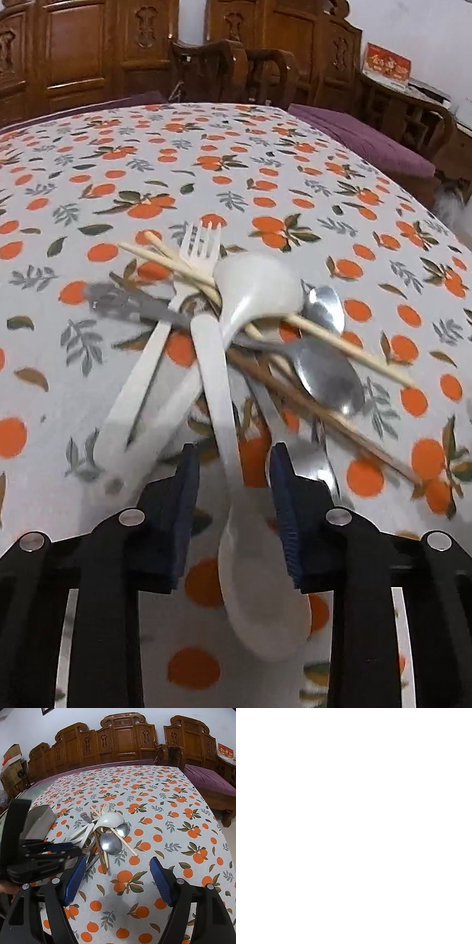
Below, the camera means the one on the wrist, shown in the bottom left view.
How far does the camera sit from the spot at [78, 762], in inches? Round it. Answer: 48 in
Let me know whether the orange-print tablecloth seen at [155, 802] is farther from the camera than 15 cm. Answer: yep
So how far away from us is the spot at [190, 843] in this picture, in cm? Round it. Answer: 21 cm
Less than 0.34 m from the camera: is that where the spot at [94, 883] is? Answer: yep
